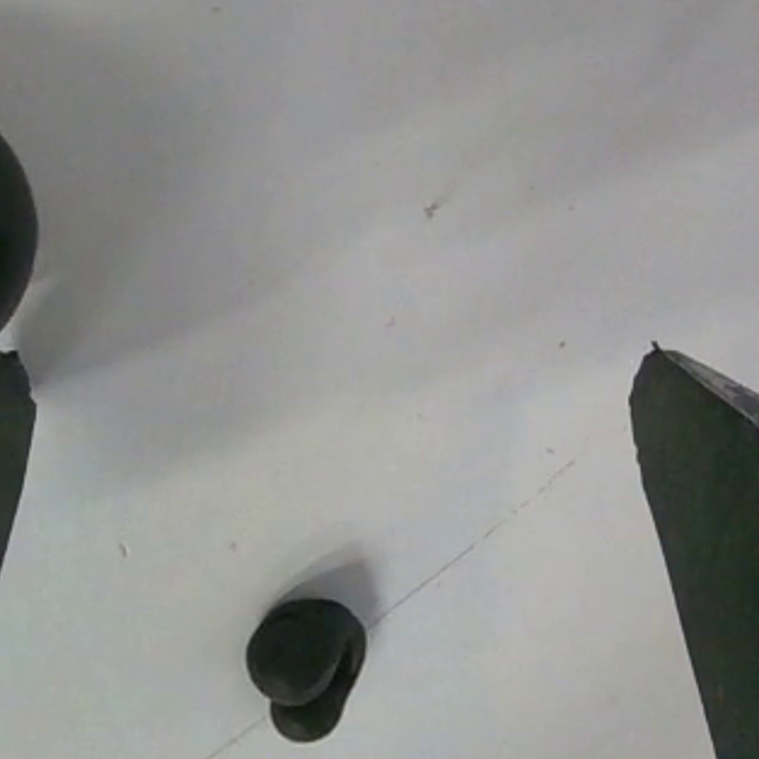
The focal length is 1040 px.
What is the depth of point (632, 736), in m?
0.24
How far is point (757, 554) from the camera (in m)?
0.11
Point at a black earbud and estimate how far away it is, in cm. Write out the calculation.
Location: (305, 649)
Edges: (276, 723), (330, 599)
Span in the image = sqrt((330 - 276)**2 + (723 - 599)**2) = 135 px
True span ~ 2.4 cm
Depth = focal length * true span / span in the image = 1040 * 2.4 / 135 = 18.5 cm
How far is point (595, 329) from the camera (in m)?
0.19
